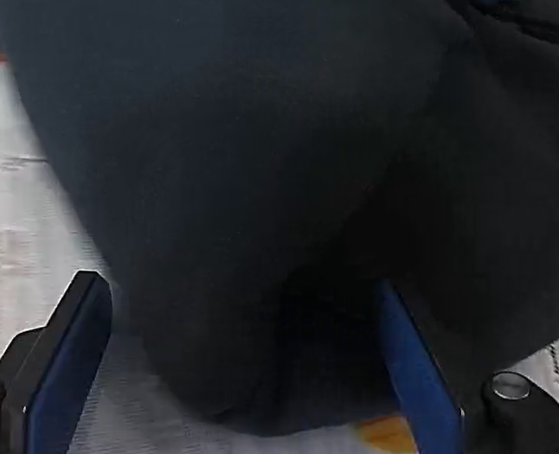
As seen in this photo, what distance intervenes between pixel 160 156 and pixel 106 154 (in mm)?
13

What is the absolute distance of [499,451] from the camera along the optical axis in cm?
6.8

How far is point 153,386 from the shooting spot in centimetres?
12.6

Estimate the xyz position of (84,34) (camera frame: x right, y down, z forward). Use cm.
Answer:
(-4.4, -4.2, 10.7)

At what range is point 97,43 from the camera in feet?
0.349

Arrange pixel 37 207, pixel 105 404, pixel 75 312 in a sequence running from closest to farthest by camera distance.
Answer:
1. pixel 75 312
2. pixel 105 404
3. pixel 37 207

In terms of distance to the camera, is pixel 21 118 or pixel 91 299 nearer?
pixel 91 299

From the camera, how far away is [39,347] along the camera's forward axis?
8.4cm

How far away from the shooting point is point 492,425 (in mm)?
73

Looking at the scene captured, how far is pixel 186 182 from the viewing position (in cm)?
10.3

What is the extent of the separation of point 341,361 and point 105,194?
67 mm

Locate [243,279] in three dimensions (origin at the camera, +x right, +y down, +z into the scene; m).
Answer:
(-0.007, 0.011, 0.105)

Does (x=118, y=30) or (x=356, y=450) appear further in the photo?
(x=356, y=450)

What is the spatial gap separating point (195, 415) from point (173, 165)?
64mm

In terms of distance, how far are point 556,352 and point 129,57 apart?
0.172 meters

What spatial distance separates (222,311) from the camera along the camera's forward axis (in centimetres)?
10.5

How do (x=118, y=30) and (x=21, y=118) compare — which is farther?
(x=21, y=118)

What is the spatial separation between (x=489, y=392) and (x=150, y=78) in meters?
0.088

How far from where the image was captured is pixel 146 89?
0.104 meters

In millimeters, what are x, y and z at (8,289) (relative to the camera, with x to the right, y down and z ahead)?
(-70, 18, 125)

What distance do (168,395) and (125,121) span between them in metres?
0.068

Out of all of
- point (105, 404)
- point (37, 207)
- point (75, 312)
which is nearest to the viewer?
point (75, 312)

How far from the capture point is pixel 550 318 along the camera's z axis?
14.0 centimetres
